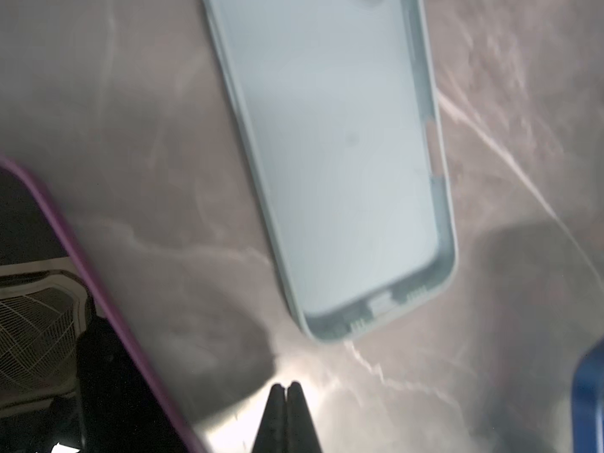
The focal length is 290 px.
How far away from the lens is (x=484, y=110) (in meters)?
0.136

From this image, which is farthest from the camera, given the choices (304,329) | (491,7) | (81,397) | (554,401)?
(554,401)

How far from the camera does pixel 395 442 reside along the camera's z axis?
12.7 centimetres

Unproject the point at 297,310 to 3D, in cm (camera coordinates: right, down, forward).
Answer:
(-0.2, 3.0, 10.5)

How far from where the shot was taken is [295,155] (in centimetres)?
10.1

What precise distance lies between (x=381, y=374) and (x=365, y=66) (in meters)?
0.117

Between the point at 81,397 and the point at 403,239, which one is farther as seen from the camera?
the point at 403,239

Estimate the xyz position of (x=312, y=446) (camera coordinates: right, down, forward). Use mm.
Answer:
(2, 48, 64)

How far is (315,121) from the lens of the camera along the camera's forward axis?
103 millimetres

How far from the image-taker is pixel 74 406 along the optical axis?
0.075 m

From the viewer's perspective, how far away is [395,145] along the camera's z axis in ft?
0.386

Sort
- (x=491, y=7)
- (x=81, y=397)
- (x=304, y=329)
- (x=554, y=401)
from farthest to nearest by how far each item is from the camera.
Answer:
(x=554, y=401) → (x=491, y=7) → (x=304, y=329) → (x=81, y=397)

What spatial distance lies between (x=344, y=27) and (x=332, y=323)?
103 mm

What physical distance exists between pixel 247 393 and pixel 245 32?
11.4cm

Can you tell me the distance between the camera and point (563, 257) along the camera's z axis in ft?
0.552

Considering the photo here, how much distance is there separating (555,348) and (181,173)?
0.722 feet

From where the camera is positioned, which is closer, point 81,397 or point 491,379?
point 81,397

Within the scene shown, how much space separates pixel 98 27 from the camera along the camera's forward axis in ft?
0.252

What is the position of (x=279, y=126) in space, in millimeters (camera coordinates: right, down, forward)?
(-8, -32, 98)

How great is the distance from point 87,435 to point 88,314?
32 millimetres

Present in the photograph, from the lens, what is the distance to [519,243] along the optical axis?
0.500ft

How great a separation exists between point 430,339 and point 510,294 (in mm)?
56

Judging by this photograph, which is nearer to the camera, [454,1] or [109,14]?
[109,14]
